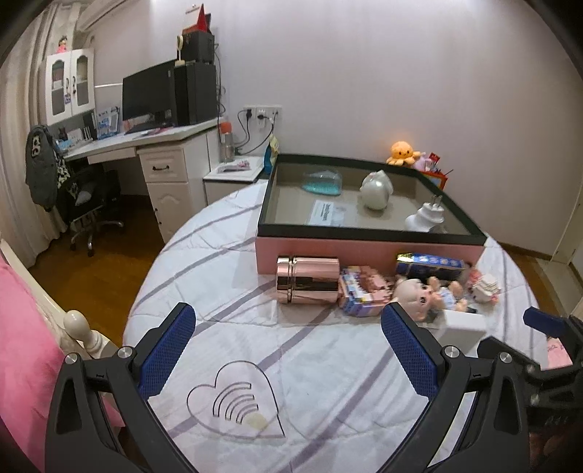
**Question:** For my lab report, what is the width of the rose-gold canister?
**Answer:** Approx. 5.0 centimeters

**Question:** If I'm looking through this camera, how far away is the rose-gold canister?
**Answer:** Approx. 17.8 centimeters

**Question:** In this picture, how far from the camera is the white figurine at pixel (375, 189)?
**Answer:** Approx. 31.6 centimeters

